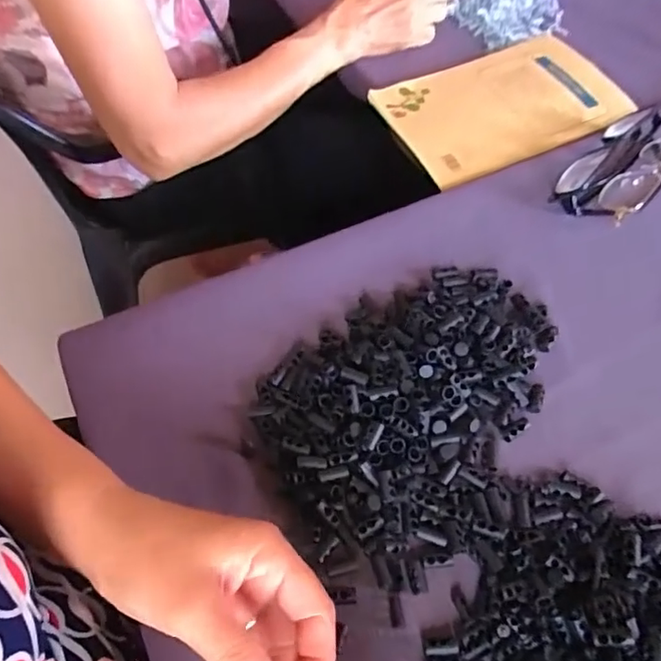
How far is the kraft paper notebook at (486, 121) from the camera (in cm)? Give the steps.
Edges: (368, 94), (636, 109)
Physical span ≈ 25.2 cm
Span in pixels = √((636 - 368)² + (109 - 94)²) = 268 px
Focal length ≈ 550 px
Depth = focal length × physical span / span in pixels = 550 × 25.2 / 268 = 51.7 cm
